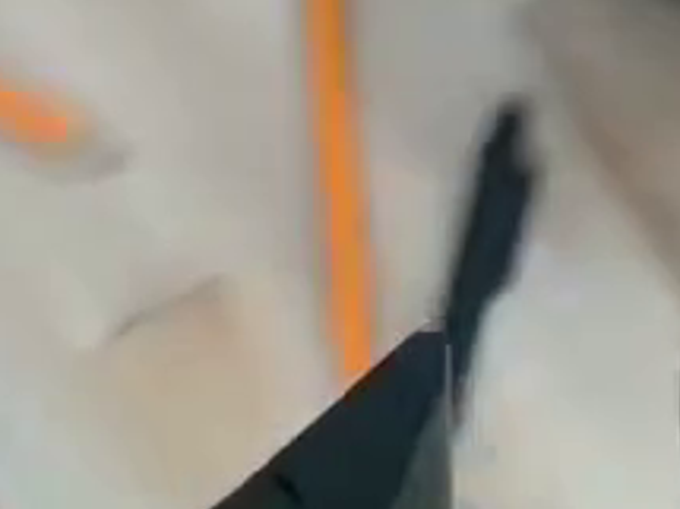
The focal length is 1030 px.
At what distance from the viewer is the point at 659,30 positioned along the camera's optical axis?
0.211 metres

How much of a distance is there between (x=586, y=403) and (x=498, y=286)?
34 mm

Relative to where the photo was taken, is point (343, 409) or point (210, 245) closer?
point (343, 409)

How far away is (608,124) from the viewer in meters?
0.218

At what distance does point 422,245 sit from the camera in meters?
0.236

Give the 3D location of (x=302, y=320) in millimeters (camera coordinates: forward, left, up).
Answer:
(248, 8, -15)

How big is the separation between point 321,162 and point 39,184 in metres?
0.071

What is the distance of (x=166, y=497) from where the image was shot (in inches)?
10.53

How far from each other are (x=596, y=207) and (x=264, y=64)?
0.269ft

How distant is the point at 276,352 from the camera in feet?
0.824

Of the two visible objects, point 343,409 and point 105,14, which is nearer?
point 343,409

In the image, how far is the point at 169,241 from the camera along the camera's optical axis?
25.3 cm

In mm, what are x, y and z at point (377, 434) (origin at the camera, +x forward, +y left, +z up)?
(80, -3, -14)

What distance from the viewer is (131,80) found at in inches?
9.76

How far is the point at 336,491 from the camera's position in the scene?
71mm

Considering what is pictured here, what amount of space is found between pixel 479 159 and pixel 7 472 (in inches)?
5.77

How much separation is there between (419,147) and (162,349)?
0.081 metres

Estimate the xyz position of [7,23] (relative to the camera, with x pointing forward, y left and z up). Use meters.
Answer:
(0.254, 0.077, 0.055)

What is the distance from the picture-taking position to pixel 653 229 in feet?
0.720
